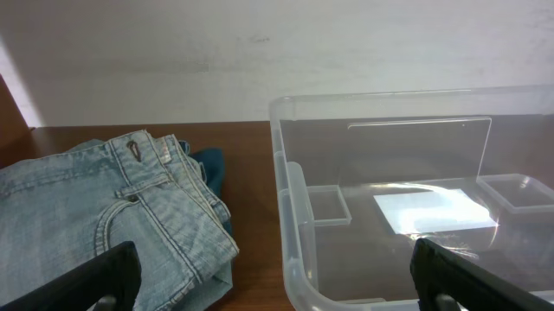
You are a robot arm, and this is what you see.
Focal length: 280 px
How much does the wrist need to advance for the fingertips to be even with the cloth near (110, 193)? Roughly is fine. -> ~15 centimetres
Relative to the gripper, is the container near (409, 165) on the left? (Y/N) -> N
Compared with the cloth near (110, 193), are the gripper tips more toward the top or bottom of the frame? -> bottom
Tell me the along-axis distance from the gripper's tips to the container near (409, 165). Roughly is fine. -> ~30 centimetres
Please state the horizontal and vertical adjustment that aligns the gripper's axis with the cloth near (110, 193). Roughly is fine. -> left 16 centimetres and down 8 centimetres
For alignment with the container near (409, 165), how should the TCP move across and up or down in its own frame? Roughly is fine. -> right 19 centimetres and down 12 centimetres
